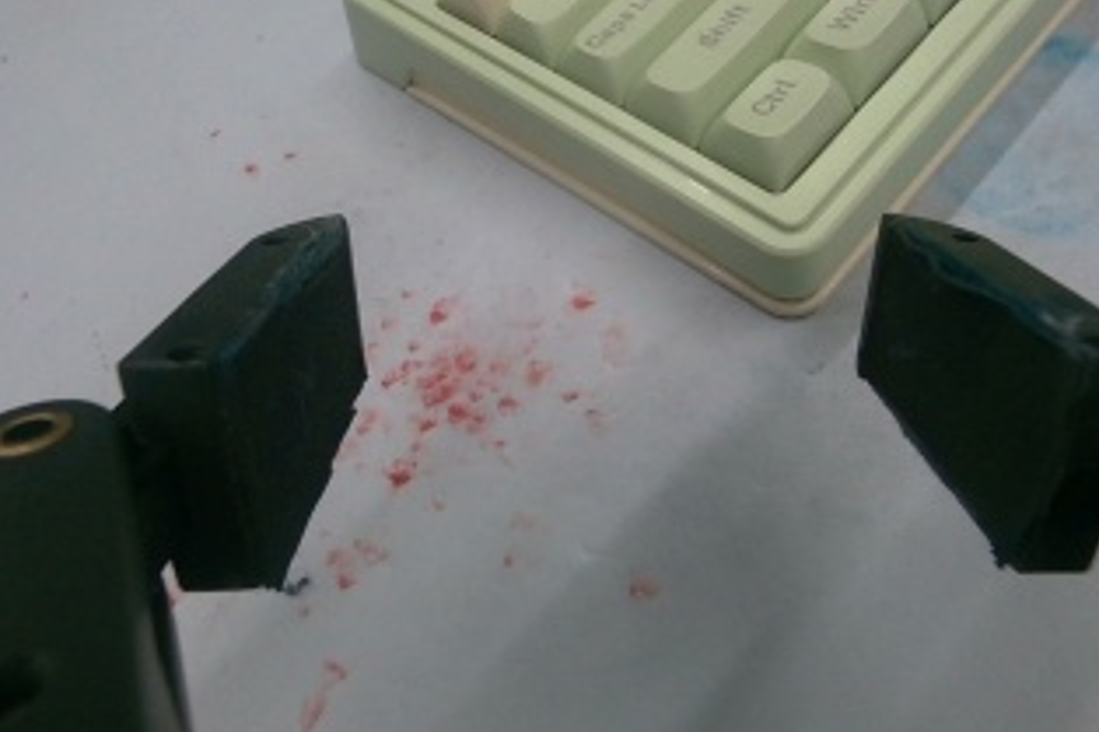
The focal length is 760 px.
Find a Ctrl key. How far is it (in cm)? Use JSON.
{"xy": [789, 113], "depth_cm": 13.0}
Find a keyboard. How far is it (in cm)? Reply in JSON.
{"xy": [736, 57], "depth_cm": 13.9}
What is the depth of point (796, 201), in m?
0.130
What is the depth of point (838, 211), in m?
0.129
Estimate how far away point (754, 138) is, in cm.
13.0
